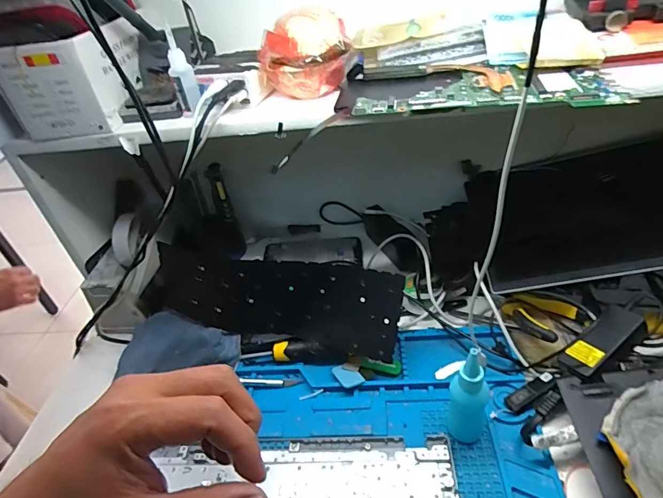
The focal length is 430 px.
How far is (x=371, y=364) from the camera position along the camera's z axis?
0.512 meters

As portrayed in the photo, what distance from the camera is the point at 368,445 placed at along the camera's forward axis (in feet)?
1.432

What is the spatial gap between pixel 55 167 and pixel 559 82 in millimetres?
562

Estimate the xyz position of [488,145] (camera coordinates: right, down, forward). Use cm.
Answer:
(23.5, -15.4, 63.8)

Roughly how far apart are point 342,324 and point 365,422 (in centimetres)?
11.1

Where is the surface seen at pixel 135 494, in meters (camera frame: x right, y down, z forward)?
(-0.101, 0.126, 0.219)

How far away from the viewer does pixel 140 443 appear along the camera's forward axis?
8.70 inches

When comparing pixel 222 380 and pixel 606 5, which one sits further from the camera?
pixel 606 5

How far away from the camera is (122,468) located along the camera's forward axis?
21.7cm

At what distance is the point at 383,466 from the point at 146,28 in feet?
1.711

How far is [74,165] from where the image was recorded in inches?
21.63

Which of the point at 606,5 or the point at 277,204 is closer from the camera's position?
the point at 606,5

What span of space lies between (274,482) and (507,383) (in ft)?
0.878

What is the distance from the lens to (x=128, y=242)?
619 millimetres

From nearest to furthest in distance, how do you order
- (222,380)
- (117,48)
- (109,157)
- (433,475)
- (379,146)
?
(222,380)
(433,475)
(117,48)
(109,157)
(379,146)

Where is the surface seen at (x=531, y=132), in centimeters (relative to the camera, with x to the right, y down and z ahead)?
(28.5, -16.5, 60.7)

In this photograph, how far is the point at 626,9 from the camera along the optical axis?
42.5cm

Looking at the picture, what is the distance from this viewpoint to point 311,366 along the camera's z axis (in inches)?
20.54

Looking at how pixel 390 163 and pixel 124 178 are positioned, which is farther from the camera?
pixel 390 163

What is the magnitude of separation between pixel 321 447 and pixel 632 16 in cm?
54.0

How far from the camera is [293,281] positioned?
1.683 ft

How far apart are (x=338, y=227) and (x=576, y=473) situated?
0.471m

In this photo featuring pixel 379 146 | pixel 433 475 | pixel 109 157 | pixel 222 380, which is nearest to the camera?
pixel 222 380
